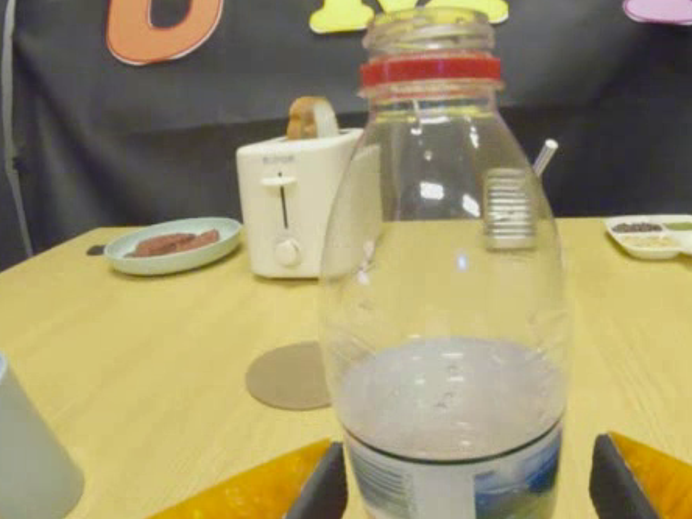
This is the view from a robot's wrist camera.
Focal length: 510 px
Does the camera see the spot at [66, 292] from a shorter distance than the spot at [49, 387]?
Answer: Nope.
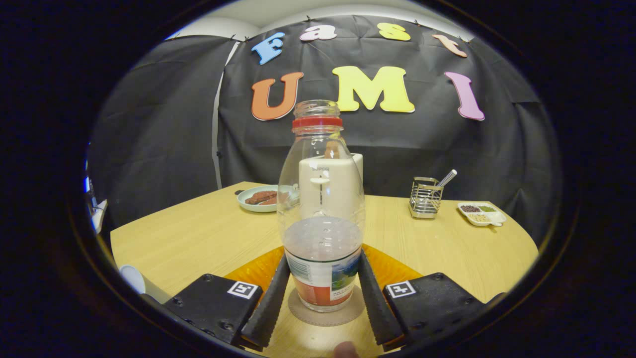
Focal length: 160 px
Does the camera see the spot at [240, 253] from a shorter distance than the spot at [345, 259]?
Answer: Nope.
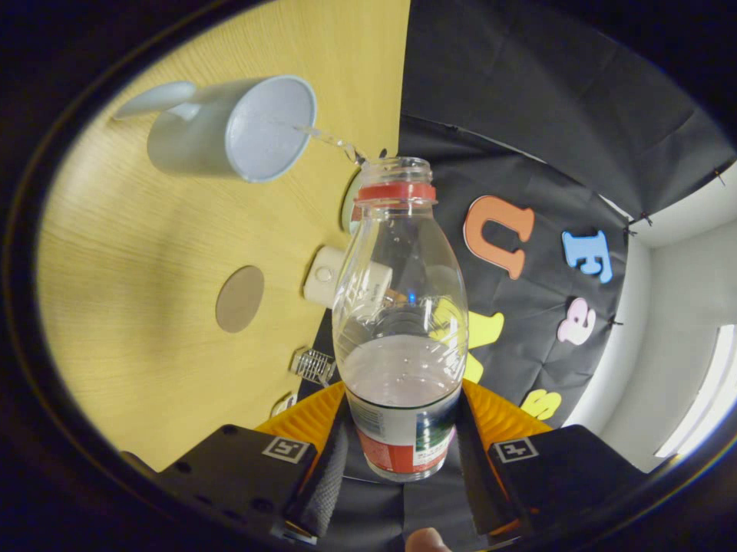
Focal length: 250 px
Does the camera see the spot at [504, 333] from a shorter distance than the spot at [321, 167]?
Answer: Nope.
